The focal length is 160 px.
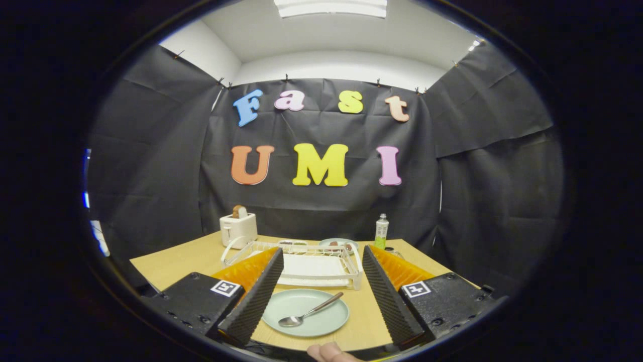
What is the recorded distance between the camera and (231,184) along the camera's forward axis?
97.6cm

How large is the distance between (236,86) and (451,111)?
1.786 m

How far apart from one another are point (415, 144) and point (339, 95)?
2.330 feet

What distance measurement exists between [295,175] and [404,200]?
0.752 metres

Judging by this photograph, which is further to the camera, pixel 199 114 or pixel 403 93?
pixel 403 93

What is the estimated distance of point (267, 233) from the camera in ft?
3.173

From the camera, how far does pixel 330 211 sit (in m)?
0.993

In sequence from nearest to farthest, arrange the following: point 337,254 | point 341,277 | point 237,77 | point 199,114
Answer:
1. point 341,277
2. point 337,254
3. point 199,114
4. point 237,77

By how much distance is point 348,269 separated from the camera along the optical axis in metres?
0.495

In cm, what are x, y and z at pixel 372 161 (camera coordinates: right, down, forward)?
(30.6, -18.0, 103.2)

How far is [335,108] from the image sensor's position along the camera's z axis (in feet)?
3.462

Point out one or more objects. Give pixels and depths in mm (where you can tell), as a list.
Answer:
- wooden table [176, 266]
- person [329, 352]
- pale green plate [321, 317]
- white wire dish rack [306, 264]
- white toaster [238, 229]: 616 mm
- green-and-white bottle [381, 232]: 707 mm

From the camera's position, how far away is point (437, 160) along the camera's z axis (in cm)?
100.4

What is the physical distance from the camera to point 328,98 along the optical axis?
105.8 centimetres

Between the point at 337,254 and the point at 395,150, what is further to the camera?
the point at 395,150

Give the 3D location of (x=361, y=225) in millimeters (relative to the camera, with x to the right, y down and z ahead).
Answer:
(226, 293, 993)

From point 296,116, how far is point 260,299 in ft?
3.845

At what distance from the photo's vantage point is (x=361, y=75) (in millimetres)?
1091
